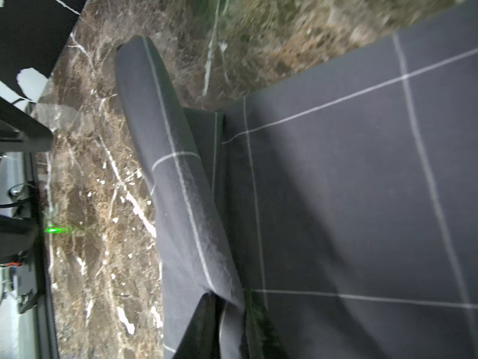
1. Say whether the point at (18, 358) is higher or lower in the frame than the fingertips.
lower
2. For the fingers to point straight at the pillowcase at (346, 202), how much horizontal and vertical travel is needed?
right by 2 inches and up by 1 inch
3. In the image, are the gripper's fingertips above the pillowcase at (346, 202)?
no
